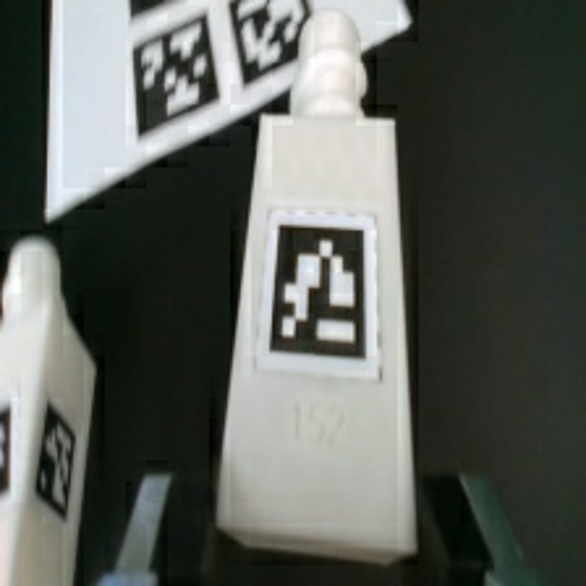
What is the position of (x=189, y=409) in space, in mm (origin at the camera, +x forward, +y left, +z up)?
(167, 43, -27)

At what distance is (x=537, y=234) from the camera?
179 millimetres

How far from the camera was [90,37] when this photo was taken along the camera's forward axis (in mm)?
248

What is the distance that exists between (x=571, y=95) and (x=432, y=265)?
94 mm

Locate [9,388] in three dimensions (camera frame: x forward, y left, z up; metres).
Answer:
(0.131, 0.091, -0.018)

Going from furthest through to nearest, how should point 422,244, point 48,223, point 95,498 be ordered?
point 48,223
point 422,244
point 95,498

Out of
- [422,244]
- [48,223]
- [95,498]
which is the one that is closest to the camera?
[95,498]

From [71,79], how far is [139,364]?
122 mm

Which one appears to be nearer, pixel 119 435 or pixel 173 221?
pixel 119 435

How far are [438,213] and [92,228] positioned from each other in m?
0.163

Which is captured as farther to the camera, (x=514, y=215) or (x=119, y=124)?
(x=119, y=124)

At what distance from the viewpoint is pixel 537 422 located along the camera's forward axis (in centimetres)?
15.4

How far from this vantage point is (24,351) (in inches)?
5.31

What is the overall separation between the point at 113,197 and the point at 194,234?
0.046 m

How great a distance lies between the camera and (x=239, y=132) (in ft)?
0.701

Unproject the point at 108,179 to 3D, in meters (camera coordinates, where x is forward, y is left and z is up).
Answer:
(0.210, 0.096, 0.031)

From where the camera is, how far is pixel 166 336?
178mm

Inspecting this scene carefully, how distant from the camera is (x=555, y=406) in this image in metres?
0.155

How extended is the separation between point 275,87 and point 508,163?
117 mm

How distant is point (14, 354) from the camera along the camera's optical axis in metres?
0.135

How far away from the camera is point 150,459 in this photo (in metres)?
0.162

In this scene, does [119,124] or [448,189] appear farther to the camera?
[119,124]

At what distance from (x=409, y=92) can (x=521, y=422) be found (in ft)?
0.346
